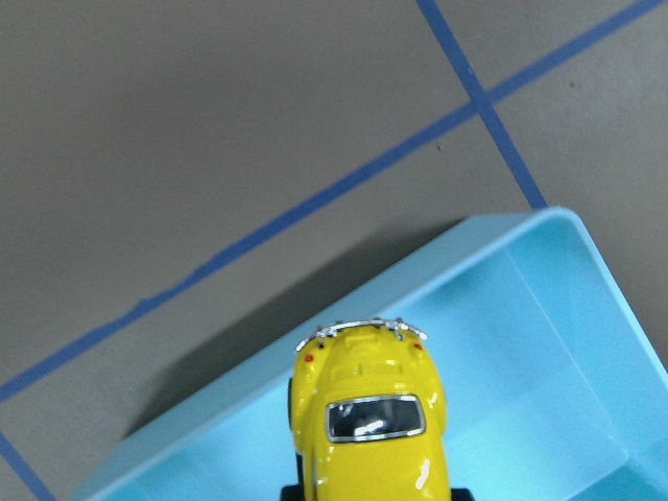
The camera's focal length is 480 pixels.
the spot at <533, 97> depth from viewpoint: 30.0 centimeters.
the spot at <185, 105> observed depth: 29.2 centimeters.
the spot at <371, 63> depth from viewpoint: 29.3 centimeters.
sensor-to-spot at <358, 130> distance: 29.8 centimeters.
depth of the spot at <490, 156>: 30.3 centimeters.
